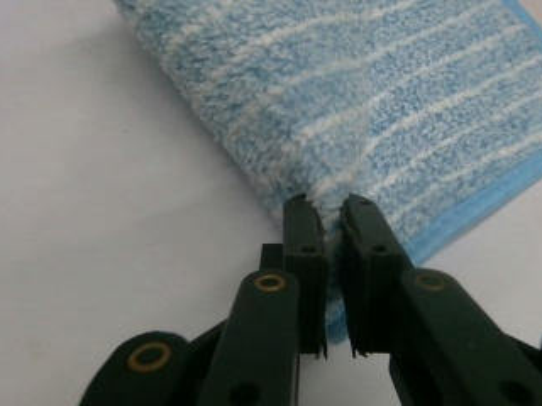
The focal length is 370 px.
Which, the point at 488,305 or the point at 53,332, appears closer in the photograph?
the point at 53,332

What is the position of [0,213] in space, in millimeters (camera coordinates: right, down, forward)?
(-76, 3, 106)

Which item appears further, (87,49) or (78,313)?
(87,49)

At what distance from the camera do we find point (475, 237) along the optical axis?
12.9 cm

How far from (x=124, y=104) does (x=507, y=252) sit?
0.472ft

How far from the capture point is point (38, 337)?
99 millimetres

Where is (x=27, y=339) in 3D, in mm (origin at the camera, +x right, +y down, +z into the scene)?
(-64, 36, 98)

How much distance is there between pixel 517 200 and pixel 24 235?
0.551 ft

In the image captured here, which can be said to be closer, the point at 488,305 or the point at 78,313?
the point at 78,313

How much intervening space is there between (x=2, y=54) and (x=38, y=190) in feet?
0.158

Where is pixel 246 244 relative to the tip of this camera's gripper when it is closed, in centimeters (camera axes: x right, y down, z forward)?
(-2.3, 0.6, 0.3)

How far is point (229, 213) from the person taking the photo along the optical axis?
11.7cm

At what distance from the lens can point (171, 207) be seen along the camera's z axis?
0.115 meters

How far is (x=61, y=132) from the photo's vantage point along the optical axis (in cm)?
11.6

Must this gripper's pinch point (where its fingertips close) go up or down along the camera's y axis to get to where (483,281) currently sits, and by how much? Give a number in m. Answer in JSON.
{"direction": "down", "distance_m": 0.021}

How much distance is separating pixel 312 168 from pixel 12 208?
8.6 centimetres

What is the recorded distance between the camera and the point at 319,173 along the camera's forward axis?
88 mm

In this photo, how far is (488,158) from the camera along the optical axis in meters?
0.101

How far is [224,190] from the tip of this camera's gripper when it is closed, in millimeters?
33

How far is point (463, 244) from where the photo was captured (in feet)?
0.419

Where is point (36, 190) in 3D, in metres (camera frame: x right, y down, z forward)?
(-0.068, -0.004, 0.109)

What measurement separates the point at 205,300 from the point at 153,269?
0.058 ft

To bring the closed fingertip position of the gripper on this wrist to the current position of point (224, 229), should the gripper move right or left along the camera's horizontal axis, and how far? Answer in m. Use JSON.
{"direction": "left", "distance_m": 0.030}

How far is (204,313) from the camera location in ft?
0.352
